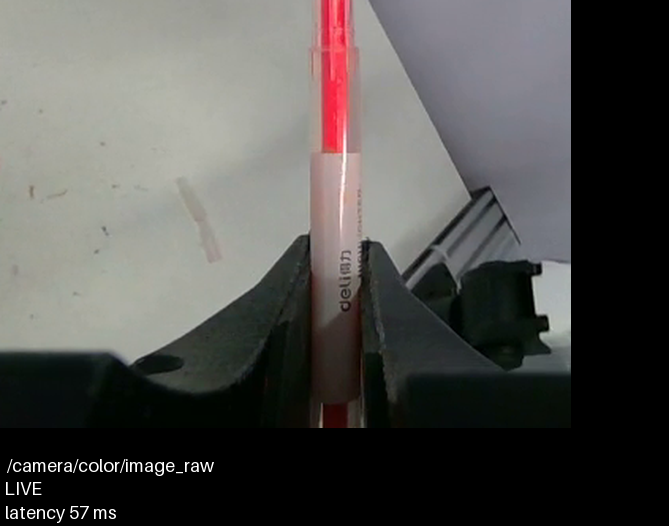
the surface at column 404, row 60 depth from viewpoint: 80.3 cm.
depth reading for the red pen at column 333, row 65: 11.5 cm.
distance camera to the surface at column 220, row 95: 54.0 cm.
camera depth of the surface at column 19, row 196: 40.5 cm.
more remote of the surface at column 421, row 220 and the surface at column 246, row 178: The surface at column 421, row 220.
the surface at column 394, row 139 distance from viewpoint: 70.0 cm.
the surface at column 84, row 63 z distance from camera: 46.2 cm.
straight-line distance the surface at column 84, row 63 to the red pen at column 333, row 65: 38.7 cm.
